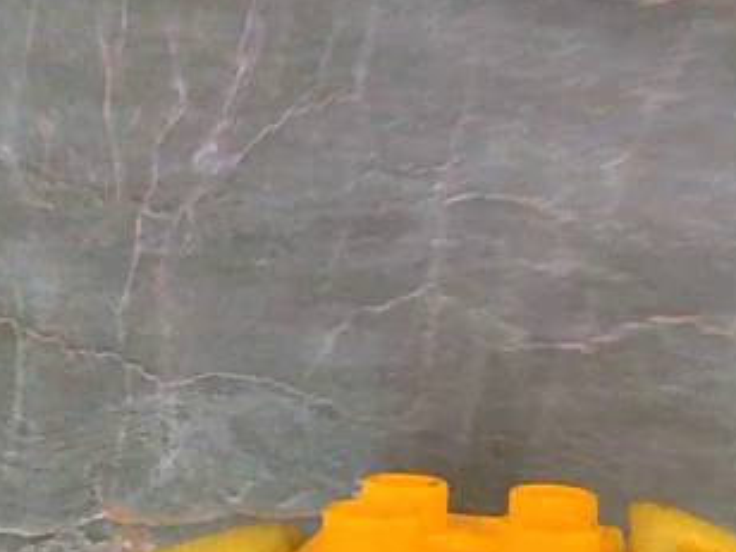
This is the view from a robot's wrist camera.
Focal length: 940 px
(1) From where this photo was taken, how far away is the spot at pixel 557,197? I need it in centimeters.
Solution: I'd estimate 12.7 centimeters.
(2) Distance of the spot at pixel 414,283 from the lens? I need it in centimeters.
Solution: Roughly 13.2 centimeters.
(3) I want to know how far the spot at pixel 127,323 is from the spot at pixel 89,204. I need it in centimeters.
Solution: Close to 1.9 centimeters.
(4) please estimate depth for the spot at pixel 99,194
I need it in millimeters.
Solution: I'd say 146 millimeters.
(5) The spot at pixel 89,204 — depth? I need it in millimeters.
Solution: Around 146 millimeters.
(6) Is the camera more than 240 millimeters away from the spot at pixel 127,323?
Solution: No.
